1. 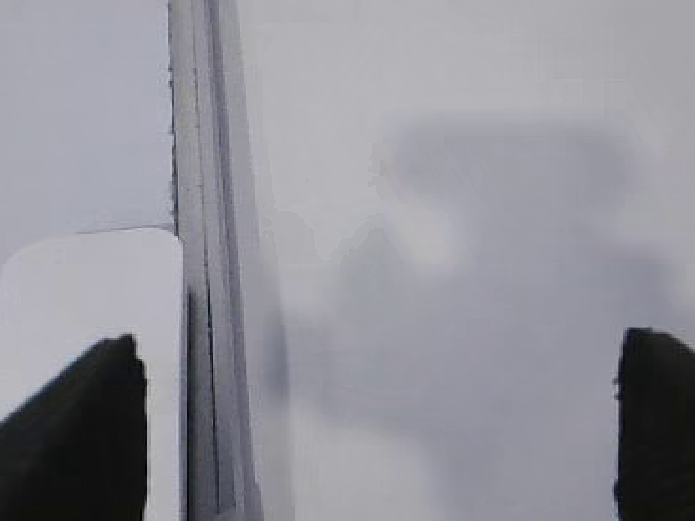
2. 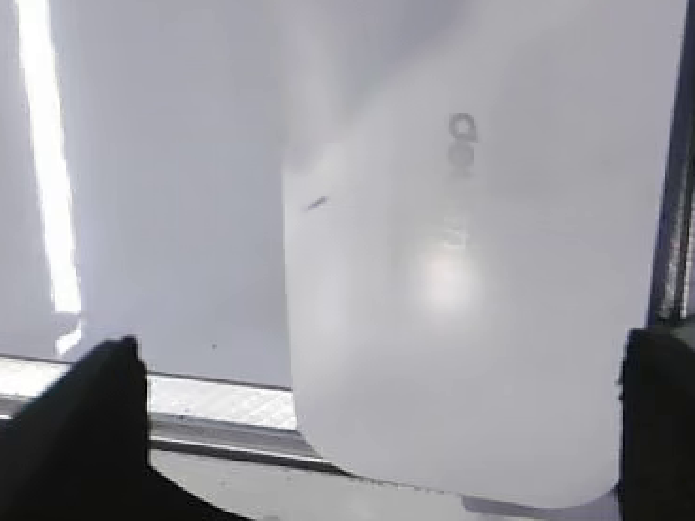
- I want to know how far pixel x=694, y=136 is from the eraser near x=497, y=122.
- roughly 4.6 centimeters
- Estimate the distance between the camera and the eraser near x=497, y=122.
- Somewhere near 13.7 centimeters.
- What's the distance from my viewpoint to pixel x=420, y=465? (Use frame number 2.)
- The depth is 17.1 centimeters.
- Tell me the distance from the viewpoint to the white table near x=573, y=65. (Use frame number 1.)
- Approximately 40.6 centimeters.
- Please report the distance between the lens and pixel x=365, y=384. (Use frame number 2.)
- 16.5 centimeters or so.
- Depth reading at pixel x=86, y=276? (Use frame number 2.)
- I'd say 21.6 centimeters.
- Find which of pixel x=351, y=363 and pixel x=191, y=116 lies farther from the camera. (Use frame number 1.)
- My answer is pixel x=191, y=116.
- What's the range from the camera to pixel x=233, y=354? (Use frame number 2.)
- Around 21.0 centimeters.
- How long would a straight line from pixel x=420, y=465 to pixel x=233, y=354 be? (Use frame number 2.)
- Approximately 5.7 centimeters.
